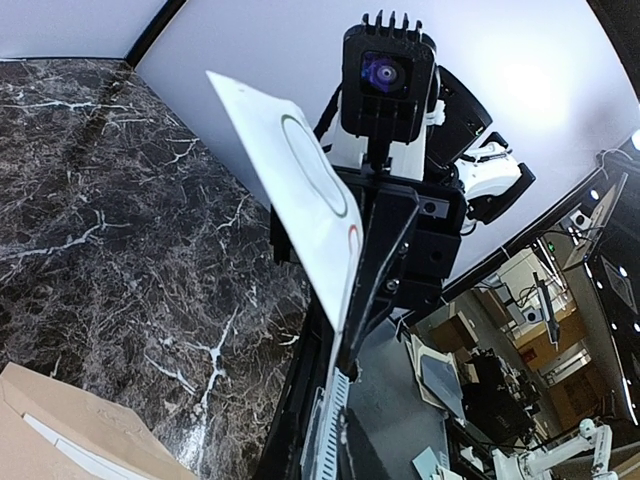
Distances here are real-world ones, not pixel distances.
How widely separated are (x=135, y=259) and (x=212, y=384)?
0.183 metres

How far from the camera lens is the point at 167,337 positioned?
1.204ft

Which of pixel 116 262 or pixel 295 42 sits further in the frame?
pixel 295 42

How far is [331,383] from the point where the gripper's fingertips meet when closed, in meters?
0.013

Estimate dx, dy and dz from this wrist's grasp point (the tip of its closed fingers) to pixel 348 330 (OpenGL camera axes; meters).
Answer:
(0.010, 0.023, -0.023)

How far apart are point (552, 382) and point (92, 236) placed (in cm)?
617.0

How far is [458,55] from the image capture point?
2.063 ft

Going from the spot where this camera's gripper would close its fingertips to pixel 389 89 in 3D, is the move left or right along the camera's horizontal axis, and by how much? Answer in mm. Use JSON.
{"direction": "right", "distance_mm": 30}

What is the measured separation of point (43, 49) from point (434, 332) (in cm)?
391.4

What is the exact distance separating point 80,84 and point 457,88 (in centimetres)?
63.5

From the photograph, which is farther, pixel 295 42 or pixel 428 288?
pixel 295 42

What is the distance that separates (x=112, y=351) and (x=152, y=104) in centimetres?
56.3

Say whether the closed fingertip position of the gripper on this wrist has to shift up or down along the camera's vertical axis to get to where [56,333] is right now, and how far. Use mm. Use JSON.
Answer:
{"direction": "down", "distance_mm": 34}

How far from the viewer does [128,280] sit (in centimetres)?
37.0

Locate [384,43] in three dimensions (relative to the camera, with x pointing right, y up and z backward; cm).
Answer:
(2.8, 7.7, -11.7)

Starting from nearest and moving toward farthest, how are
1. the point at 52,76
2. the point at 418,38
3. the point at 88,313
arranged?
1. the point at 418,38
2. the point at 88,313
3. the point at 52,76

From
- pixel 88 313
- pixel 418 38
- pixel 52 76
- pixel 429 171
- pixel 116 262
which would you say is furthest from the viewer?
pixel 52 76

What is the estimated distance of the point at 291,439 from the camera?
0.073 meters

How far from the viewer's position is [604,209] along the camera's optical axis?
0.580 m

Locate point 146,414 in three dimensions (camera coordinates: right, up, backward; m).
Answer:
(-0.164, -0.172, -0.285)

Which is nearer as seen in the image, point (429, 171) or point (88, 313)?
point (429, 171)

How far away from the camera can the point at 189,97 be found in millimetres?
751

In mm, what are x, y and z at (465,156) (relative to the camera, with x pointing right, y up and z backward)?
(176, 97, -357)

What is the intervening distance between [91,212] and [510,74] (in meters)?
0.837

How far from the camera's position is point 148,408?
0.291 meters

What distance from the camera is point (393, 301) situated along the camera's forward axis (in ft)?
0.561

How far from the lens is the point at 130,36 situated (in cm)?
65.4
